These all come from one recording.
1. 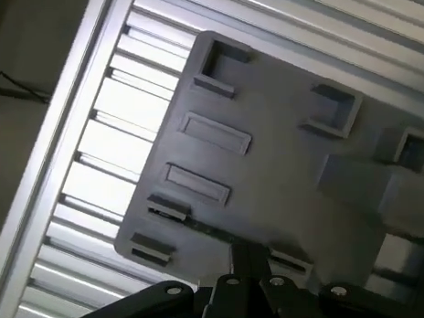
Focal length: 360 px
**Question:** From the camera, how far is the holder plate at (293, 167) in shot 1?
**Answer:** 308 mm

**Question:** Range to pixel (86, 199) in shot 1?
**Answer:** 321 mm

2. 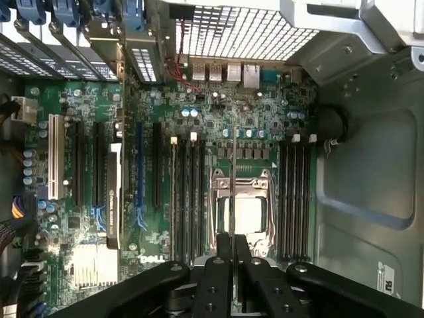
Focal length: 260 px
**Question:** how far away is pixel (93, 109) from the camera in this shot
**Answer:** 276 mm

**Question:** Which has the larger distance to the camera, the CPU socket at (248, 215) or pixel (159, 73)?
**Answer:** the CPU socket at (248, 215)

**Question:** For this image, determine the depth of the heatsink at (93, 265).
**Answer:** 272 mm

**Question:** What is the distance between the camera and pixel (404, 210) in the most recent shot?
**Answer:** 188 mm

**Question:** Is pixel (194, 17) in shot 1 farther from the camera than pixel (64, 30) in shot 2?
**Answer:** yes

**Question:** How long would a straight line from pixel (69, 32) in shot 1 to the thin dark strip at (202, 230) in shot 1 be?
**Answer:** 1059 mm

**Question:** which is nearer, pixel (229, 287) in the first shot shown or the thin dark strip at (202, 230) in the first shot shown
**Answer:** pixel (229, 287) in the first shot shown

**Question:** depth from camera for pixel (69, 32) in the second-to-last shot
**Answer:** 1140 mm

